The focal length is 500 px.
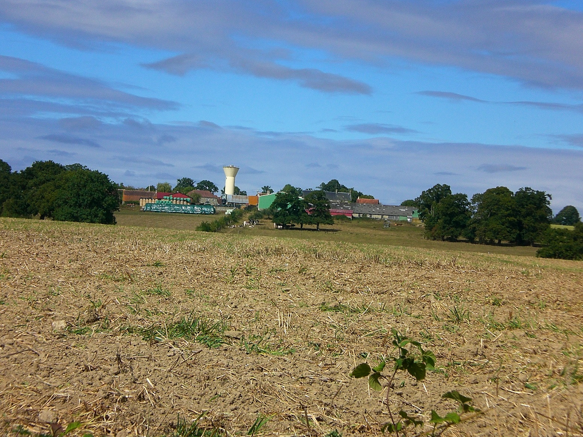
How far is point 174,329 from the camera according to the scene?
6346 mm

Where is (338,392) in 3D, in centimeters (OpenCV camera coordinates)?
(45, 167, 483)

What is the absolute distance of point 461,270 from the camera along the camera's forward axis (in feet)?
46.1

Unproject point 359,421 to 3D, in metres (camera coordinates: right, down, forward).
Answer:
(0.59, 1.77, 4.39)

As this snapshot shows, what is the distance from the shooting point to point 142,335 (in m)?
6.13

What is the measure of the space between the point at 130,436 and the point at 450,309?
571 centimetres

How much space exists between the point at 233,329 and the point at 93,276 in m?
4.22

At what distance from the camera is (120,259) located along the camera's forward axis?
11811 millimetres

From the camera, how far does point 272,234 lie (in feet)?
168

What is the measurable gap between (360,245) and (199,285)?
1783 centimetres

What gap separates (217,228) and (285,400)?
158 ft

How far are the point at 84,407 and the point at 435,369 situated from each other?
354cm

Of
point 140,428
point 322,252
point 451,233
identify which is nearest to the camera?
point 140,428

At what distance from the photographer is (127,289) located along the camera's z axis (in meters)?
8.54

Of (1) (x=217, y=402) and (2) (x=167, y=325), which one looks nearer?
(1) (x=217, y=402)

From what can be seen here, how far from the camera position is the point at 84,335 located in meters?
6.03

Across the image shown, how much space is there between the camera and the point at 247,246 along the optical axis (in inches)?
679

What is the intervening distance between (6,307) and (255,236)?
79.1 feet

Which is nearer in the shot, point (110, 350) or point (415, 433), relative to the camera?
point (415, 433)

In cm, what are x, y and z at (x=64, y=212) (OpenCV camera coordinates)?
(-2274, -56, 5035)

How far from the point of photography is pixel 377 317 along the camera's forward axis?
7493 mm

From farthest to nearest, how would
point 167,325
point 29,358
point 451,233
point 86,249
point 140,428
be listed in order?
point 451,233 > point 86,249 > point 167,325 > point 29,358 > point 140,428

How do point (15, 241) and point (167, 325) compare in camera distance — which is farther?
point (15, 241)
